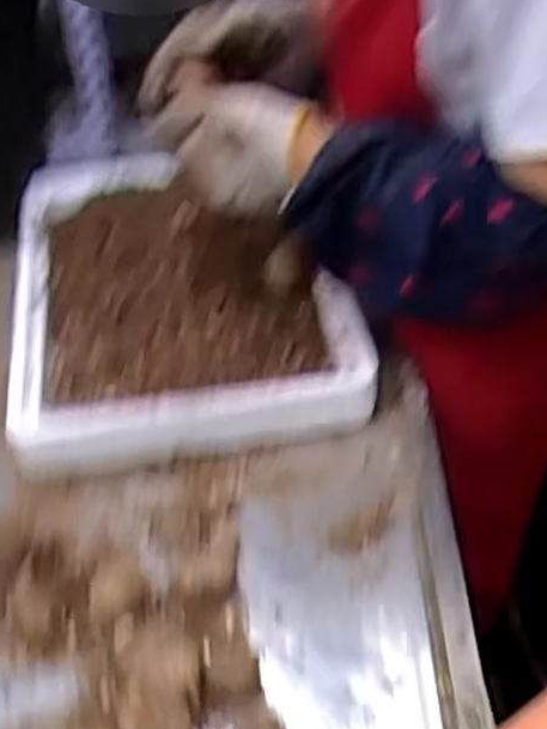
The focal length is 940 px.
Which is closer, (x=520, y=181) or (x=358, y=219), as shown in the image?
(x=520, y=181)

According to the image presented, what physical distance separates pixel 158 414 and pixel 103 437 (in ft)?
0.155

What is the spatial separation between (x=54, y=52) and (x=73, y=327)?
408 mm

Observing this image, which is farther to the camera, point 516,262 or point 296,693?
point 516,262

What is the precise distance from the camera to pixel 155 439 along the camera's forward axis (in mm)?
753

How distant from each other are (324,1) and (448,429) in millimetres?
358

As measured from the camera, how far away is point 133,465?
752 millimetres

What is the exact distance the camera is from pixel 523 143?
0.608 m

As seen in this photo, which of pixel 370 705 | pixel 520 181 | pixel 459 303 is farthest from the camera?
pixel 459 303

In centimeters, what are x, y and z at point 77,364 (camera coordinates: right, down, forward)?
(-17.9, 0.3, 87.2)

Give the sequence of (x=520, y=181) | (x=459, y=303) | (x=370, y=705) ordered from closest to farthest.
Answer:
(x=370, y=705), (x=520, y=181), (x=459, y=303)

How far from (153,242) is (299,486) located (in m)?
0.303

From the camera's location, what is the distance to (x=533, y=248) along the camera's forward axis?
0.632 meters

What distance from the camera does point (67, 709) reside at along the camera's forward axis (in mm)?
584

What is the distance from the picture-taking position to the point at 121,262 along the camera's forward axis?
3.046 ft

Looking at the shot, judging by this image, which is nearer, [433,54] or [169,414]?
[433,54]

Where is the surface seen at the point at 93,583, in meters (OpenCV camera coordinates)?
(-0.126, 0.153, 0.642)

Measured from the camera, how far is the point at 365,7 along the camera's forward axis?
0.727 m

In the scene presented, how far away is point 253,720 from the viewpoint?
0.565 meters

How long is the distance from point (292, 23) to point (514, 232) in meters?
0.300

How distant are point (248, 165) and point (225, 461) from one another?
22.2cm

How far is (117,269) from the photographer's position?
3.051 ft

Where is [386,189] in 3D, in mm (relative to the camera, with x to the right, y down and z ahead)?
(77, -116, 700)
